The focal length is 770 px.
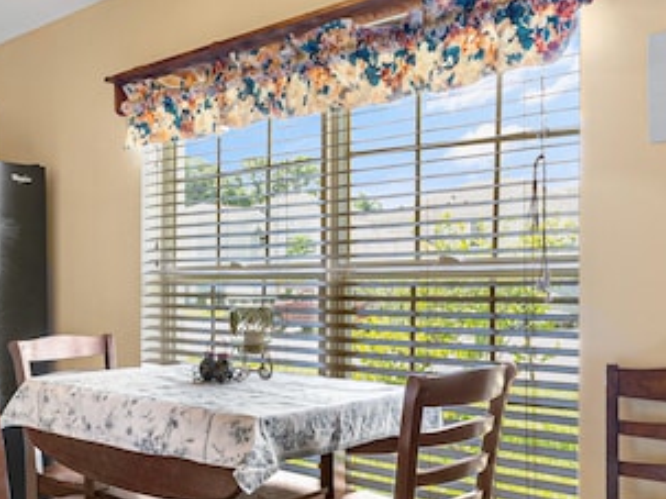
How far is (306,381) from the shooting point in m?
2.21

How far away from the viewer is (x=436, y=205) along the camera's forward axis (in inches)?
93.4

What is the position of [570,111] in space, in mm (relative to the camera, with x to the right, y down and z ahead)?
(648, -376, 2129)

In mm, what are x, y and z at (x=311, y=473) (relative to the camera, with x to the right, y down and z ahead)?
(-82, 837, 2821)

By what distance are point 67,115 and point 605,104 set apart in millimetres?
2540

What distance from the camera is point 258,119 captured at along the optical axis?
109 inches

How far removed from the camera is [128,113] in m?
3.24

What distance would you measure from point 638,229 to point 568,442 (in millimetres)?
602

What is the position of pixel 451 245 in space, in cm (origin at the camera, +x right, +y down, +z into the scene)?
(36, -1, 233)

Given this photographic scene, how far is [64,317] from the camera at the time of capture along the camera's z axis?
3.60 meters

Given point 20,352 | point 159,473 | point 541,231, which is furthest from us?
point 20,352

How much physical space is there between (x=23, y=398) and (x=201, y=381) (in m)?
0.50

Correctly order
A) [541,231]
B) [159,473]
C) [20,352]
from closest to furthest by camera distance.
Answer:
1. [159,473]
2. [541,231]
3. [20,352]

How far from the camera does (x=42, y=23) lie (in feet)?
12.4

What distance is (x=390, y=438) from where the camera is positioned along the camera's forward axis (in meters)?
2.08

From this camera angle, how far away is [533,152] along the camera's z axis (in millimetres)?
2197

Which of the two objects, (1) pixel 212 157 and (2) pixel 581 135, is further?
(1) pixel 212 157

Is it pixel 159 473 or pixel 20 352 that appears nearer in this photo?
pixel 159 473

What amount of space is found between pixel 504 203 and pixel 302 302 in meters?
0.84

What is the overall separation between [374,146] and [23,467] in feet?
7.19

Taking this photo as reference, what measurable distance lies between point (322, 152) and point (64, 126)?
5.13 ft

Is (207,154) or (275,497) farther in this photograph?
(207,154)

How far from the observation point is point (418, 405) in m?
1.55
